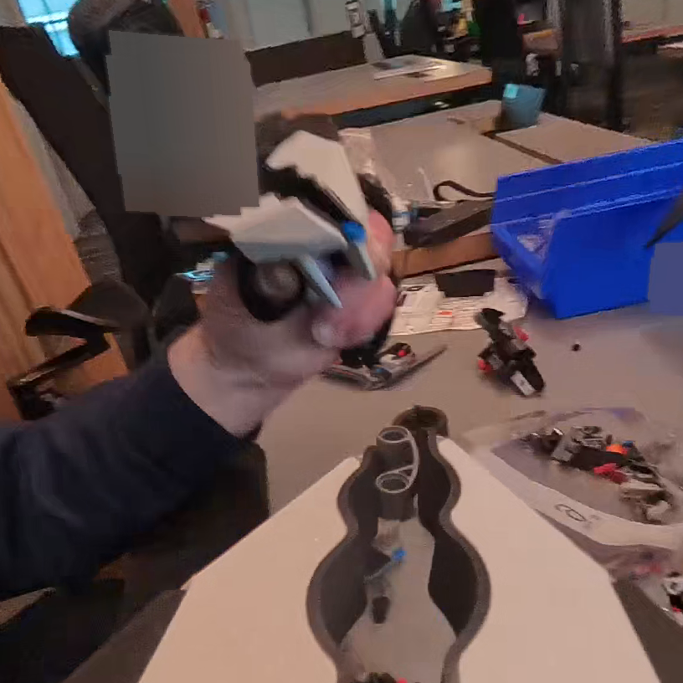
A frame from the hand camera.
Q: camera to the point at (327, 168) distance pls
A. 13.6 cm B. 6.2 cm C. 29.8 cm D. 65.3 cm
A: C
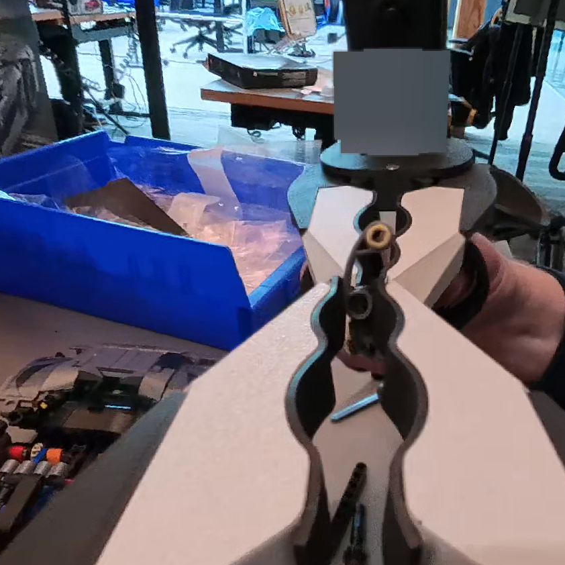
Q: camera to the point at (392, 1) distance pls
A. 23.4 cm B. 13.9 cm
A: A
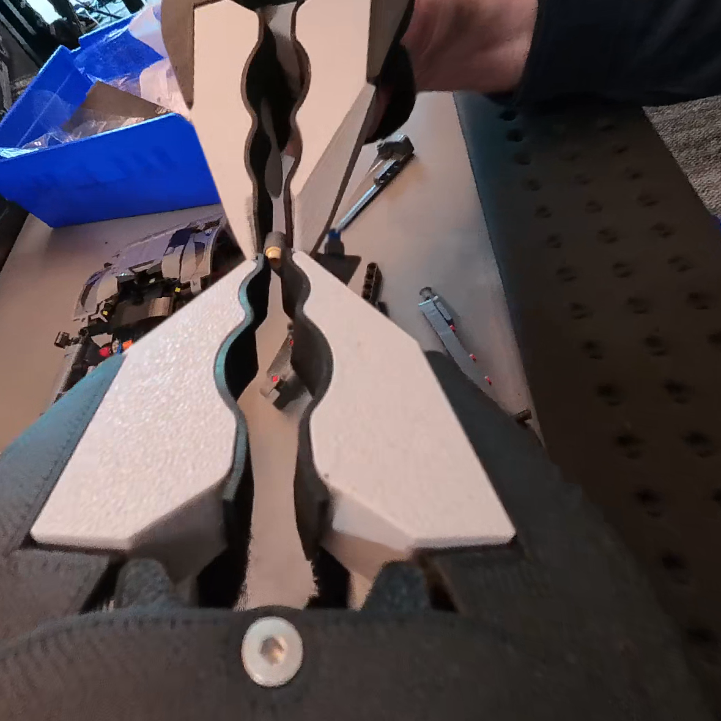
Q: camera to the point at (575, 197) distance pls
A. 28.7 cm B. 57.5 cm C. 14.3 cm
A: A
